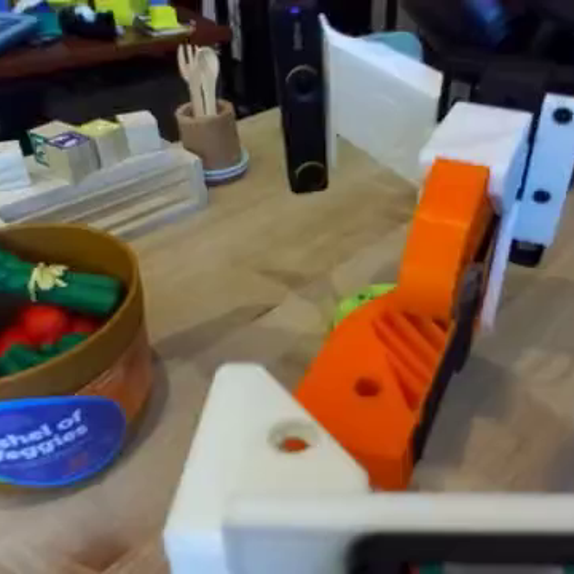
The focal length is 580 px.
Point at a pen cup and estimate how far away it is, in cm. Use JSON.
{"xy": [211, 141], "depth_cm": 58.6}
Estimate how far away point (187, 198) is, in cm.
55.7
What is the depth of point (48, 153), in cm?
49.1
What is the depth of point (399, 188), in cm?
62.0
